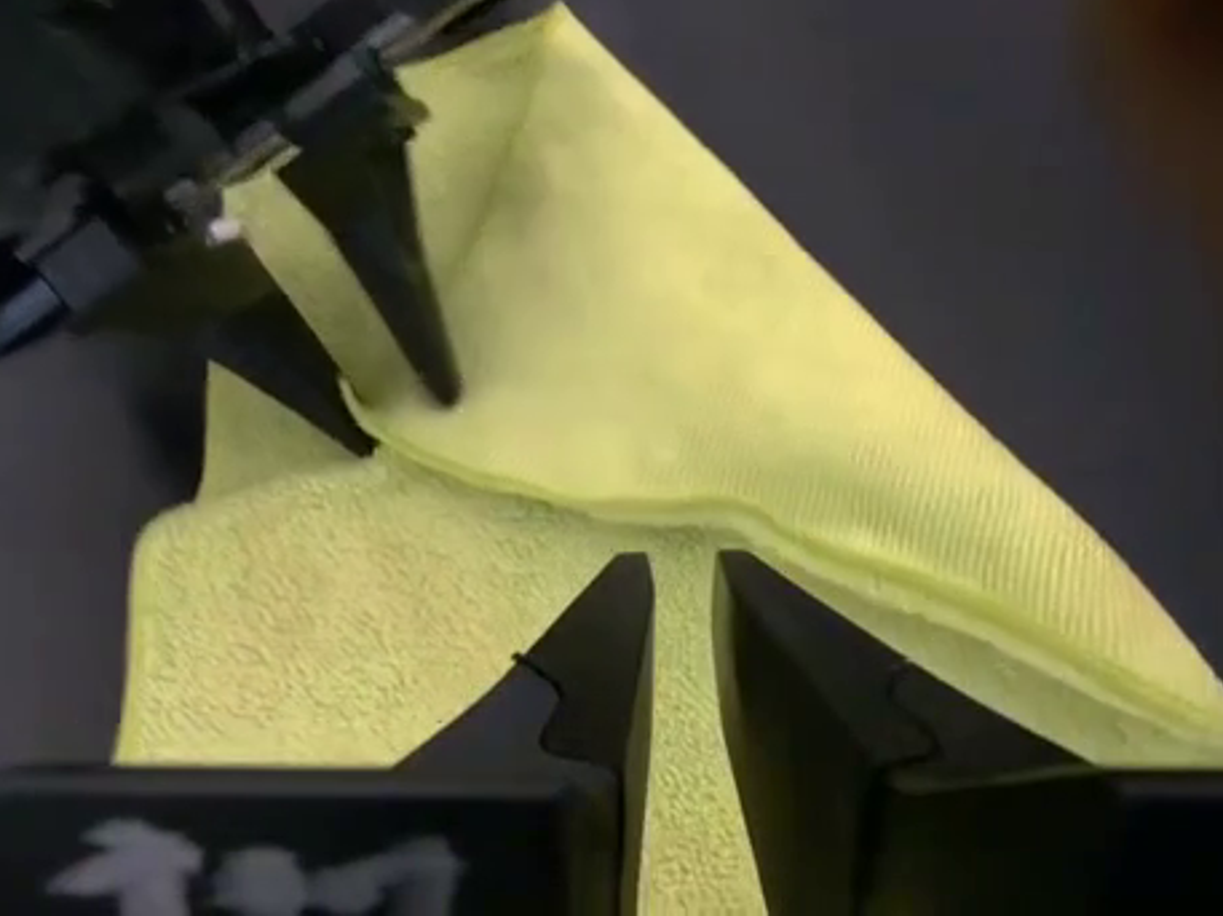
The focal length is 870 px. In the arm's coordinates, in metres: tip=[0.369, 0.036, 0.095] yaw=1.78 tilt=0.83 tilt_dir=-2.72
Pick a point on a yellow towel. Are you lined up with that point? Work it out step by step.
Yellow towel: at (694, 416)
Spot straight below the gripper: (741, 707)
Error right in the picture ≈ -0.007 m
Error up in the picture ≈ 0.073 m
Picture right, in the arm's axes = (cos(yaw), sin(yaw)) = (cos(1.78), sin(1.78)) = (-0.208, 0.978)
Picture up, in the arm's axes = (-sin(yaw), cos(yaw)) = (-0.978, -0.208)
Move = error right × picture right + error up × picture up = -0.007 × (-0.208, 0.978) + 0.073 × (-0.978, -0.208) = (-0.070, -0.022) m
Goal = tip + move = (0.369, 0.036) + (-0.070, -0.022) = (0.299, 0.014) m
Distance to move = √((-0.070)² + (-0.022)²) = 0.073 m
Lined up (within 0.02 m)? 0.073 ≥ 0.02, so no
